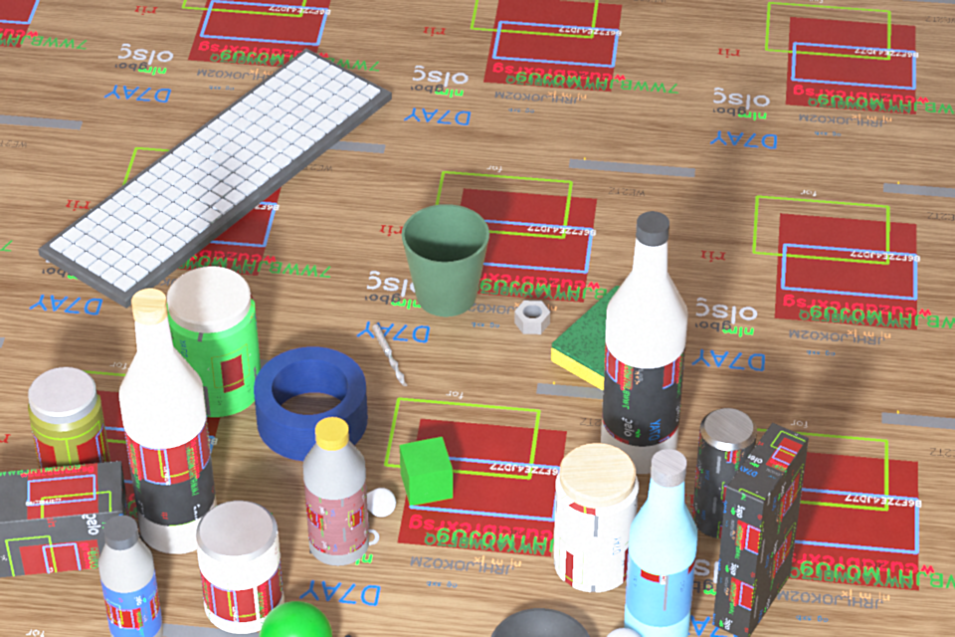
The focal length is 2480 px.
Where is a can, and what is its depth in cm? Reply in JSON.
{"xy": [719, 464], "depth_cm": 229.7}
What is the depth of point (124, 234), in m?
2.657
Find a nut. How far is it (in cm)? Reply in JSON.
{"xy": [532, 311], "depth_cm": 258.5}
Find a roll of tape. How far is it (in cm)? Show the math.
Position in the image: (301, 379)
Edge pixels: (256, 408), (366, 397)
Apparent size = sqrt((366 - 256)**2 + (408 - 397)**2) = 111 px
Physical size ~ 10.8 cm
Depth = focal length * physical size / apparent size = 2480 * 10.8 / 111 = 241.3 cm
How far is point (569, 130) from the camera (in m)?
2.801
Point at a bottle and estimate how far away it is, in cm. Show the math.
Position in the image: (128, 581)
Edge pixels: (102, 582), (154, 573)
Apparent size = sqrt((154 - 102)**2 + (582 - 573)**2) = 53 px
Physical size ~ 4.7 cm
Depth = focal length * physical size / apparent size = 2480 * 4.7 / 53 = 219.9 cm
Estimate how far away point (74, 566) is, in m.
2.346
